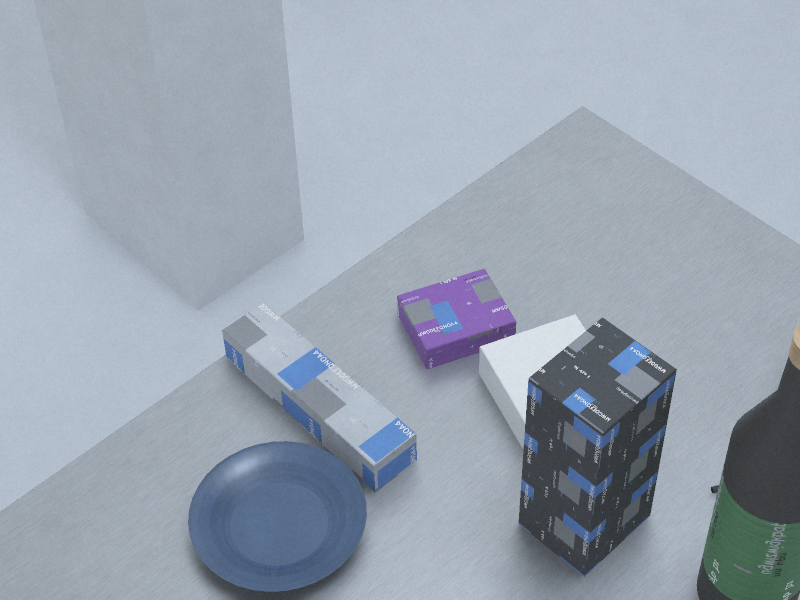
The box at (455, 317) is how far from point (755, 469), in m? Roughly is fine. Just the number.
0.4
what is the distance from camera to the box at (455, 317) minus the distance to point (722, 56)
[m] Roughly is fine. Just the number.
-1.7
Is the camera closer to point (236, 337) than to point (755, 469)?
No
